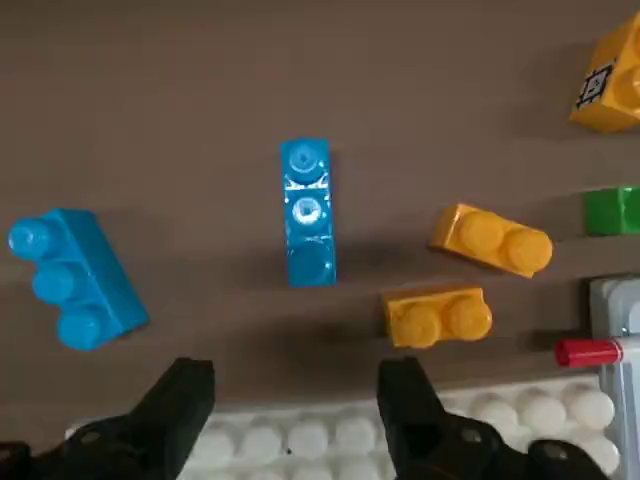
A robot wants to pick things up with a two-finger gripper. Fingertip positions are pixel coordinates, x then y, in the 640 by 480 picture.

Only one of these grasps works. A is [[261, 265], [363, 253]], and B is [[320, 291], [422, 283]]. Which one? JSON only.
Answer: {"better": "A", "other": "finger_hits_object"}

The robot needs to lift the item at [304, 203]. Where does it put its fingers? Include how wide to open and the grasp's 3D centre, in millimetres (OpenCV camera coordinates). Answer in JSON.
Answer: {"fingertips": [[271, 217], [347, 212]], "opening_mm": 52, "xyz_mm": [-9, -20, 266]}

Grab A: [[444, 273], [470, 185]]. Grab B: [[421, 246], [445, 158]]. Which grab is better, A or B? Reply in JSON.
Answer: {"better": "A", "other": "slips"}

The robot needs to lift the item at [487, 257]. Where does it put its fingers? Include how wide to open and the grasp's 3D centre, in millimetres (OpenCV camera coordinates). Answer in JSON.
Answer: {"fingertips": [[473, 276], [500, 204]], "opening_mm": 52, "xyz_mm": [112, -2, 262]}

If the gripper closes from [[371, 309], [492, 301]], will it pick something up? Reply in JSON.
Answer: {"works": true}

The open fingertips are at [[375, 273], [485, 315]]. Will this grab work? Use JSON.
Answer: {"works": false, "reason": "slips"}

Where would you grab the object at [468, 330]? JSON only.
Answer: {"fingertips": [[427, 275], [437, 347]]}

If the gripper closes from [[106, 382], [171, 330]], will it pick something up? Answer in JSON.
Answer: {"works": false, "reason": "misses"}

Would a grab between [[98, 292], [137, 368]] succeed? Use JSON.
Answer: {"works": false, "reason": "finger_hits_object"}

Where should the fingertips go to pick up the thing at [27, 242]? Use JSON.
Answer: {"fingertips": [[61, 346], [161, 312]]}

